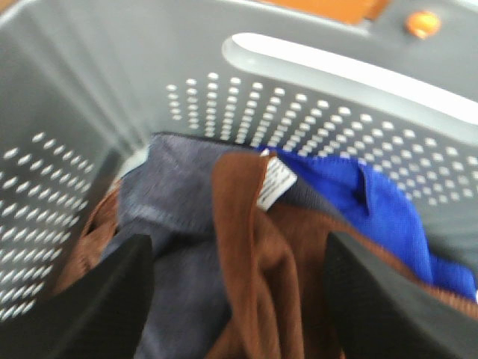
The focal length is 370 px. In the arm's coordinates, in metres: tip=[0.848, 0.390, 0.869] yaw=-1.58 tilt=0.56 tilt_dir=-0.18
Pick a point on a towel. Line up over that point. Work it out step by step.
Towel: at (250, 255)
Where the gripper would land: (223, 252)
Offset right in the picture ≈ 0.011 m
Offset up in the picture ≈ -0.001 m
Picture right, in the arm's axes = (cos(yaw), sin(yaw)) = (cos(-1.58), sin(-1.58)) = (-0.009, -1.000)
Picture up, in the arm's axes = (-sin(yaw), cos(yaw)) = (1.000, -0.009)
Move = offset right · picture right + offset up · picture up = 0.011 · (-0.009, -1.000) + (-0.001) · (1.000, -0.009) = (-0.001, -0.011) m
New position = tip + move = (0.848, 0.390) + (-0.001, -0.011) = (0.847, 0.379) m
Distance to move = √((-0.001)² + (-0.011)²) = 0.011 m
Lined up before moving (within 0.02 m)? 0.011 < 0.02, so yes
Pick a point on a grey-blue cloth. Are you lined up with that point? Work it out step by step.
Grey-blue cloth: at (175, 217)
Where the gripper would land: (223, 252)
Offset right in the picture ≈ -0.024 m
Offset up in the picture ≈ 0.017 m
Picture right, in the arm's axes = (cos(yaw), sin(yaw)) = (cos(-1.58), sin(-1.58)) = (-0.009, -1.000)
Picture up, in the arm's axes = (-sin(yaw), cos(yaw)) = (1.000, -0.009)
Move = offset right · picture right + offset up · picture up = -0.024 · (-0.009, -1.000) + 0.017 · (1.000, -0.009) = (0.017, 0.024) m
New position = tip + move = (0.848, 0.390) + (0.017, 0.024) = (0.865, 0.414) m
Distance to move = √(0.017² + 0.024²) = 0.029 m
Lined up (within 0.02 m)? 0.029 ≥ 0.02, so no
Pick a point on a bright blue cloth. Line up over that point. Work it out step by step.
Bright blue cloth: at (381, 197)
Where the gripper would land: (223, 252)
Offset right in the picture ≈ 0.098 m
Offset up in the picture ≈ 0.032 m
Picture right, in the arm's axes = (cos(yaw), sin(yaw)) = (cos(-1.58), sin(-1.58)) = (-0.009, -1.000)
Picture up, in the arm's axes = (-sin(yaw), cos(yaw)) = (1.000, -0.009)
Move = offset right · picture right + offset up · picture up = 0.098 · (-0.009, -1.000) + 0.032 · (1.000, -0.009) = (0.031, -0.098) m
New position = tip + move = (0.848, 0.390) + (0.031, -0.098) = (0.879, 0.292) m
Distance to move = √(0.031² + (-0.098)²) = 0.103 m
Lined up before moving (within 0.02 m)? 0.103 ≥ 0.02, so no
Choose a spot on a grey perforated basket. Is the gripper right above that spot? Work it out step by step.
Grey perforated basket: at (314, 98)
Where the gripper would land: (223, 252)
Offset right in the picture ≈ 0.035 m
Offset up in the picture ≈ 0.067 m
Picture right, in the arm's axes = (cos(yaw), sin(yaw)) = (cos(-1.58), sin(-1.58)) = (-0.009, -1.000)
Picture up, in the arm's axes = (-sin(yaw), cos(yaw)) = (1.000, -0.009)
Move = offset right · picture right + offset up · picture up = 0.035 · (-0.009, -1.000) + 0.067 · (1.000, -0.009) = (0.067, -0.036) m
New position = tip + move = (0.848, 0.390) + (0.067, -0.036) = (0.915, 0.354) m
Distance to move = √(0.067² + (-0.036)²) = 0.076 m
Lined up (within 0.02 m)? 0.076 ≥ 0.02, so no
